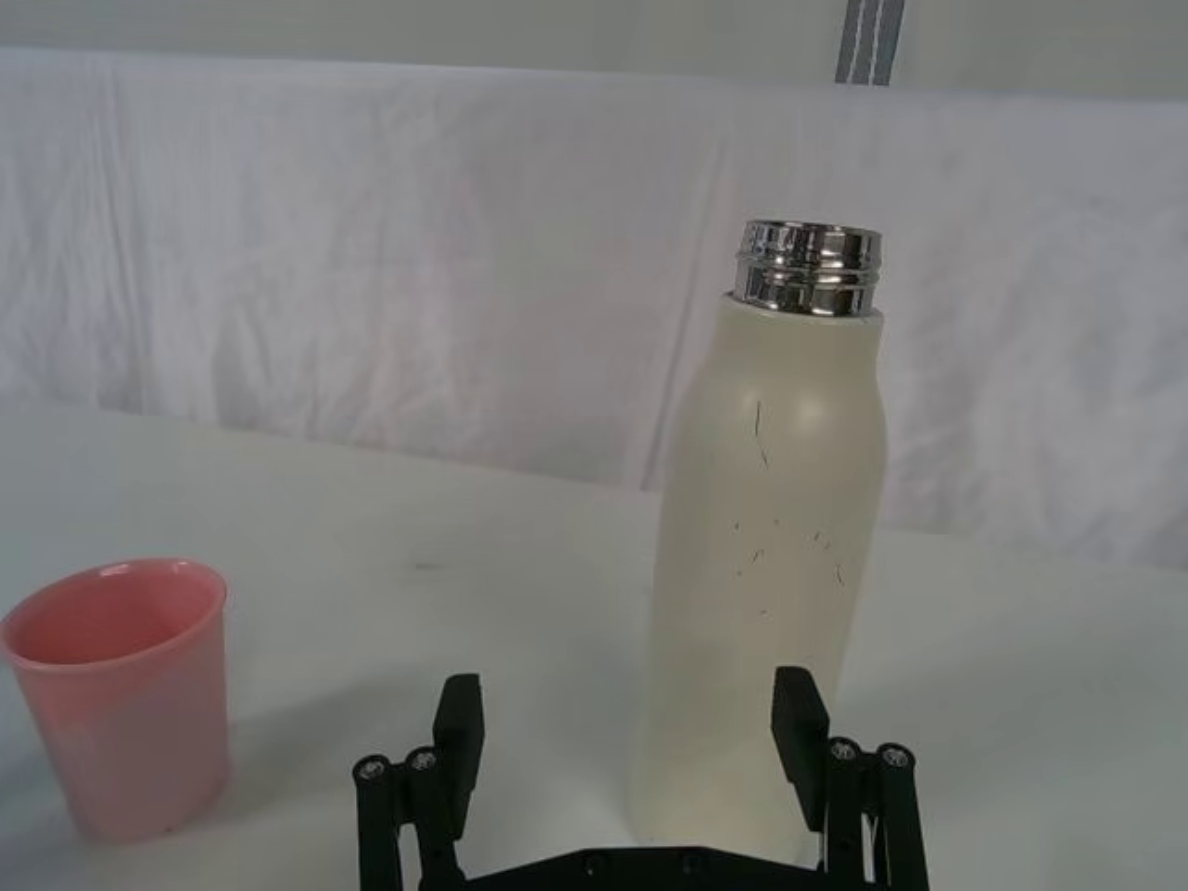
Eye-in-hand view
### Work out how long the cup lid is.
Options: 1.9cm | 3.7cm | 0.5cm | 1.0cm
3.7cm

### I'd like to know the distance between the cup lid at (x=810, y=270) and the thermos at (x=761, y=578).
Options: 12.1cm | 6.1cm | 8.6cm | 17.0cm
8.6cm

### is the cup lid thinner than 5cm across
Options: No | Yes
Yes

